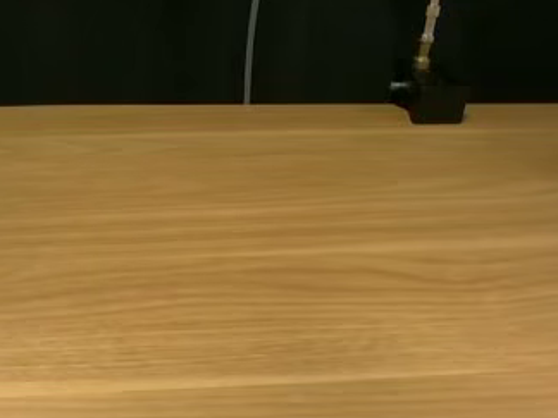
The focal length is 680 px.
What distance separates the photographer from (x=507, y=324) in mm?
373

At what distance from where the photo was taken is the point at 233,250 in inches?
16.05

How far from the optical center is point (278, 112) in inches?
23.91

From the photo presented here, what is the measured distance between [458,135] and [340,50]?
0.17m

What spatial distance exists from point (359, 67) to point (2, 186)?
0.41 metres

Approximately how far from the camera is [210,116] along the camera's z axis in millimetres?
587

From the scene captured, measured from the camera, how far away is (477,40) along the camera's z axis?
0.77 metres

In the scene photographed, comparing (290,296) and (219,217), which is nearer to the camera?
(290,296)

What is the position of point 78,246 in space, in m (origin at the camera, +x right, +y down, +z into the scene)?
(-0.121, 0.023, 0.394)

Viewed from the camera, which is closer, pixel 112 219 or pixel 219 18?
pixel 112 219

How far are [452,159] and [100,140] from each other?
0.908 feet

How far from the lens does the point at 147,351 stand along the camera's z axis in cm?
32.2

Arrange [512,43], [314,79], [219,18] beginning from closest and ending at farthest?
[219,18] < [314,79] < [512,43]

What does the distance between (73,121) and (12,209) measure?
15.1 centimetres

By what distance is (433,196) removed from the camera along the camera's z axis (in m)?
0.49

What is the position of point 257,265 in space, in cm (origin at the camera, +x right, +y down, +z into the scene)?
(-1.4, 3.4, 39.7)

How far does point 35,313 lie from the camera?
33.7 centimetres

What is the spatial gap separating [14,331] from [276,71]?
452 mm

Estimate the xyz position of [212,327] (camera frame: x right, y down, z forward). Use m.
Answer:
(-0.035, 0.061, 0.344)

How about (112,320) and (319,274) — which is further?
(319,274)

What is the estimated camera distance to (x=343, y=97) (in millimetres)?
733

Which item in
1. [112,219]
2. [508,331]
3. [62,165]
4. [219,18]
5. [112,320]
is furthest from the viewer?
[219,18]

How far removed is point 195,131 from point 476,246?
0.786 feet
